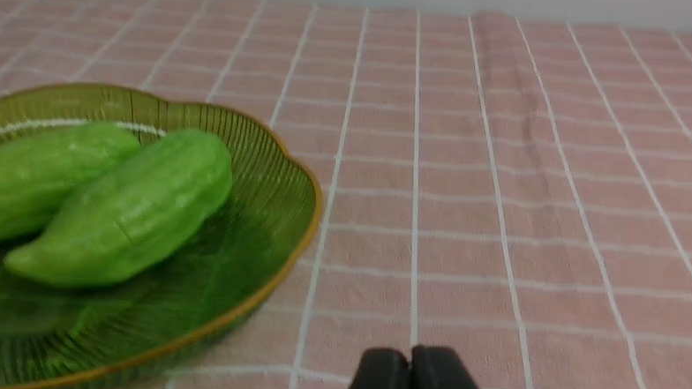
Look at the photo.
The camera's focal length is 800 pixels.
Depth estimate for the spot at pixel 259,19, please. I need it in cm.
roughly 66.8 centimeters

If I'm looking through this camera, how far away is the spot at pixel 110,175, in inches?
roughly 14.1 inches

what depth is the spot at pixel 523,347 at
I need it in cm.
roughly 34.0 centimeters

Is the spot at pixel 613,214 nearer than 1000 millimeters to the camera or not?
yes

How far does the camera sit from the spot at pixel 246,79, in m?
roughly 0.563 meters

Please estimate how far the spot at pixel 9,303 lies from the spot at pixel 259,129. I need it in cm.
roughly 14.3 centimeters

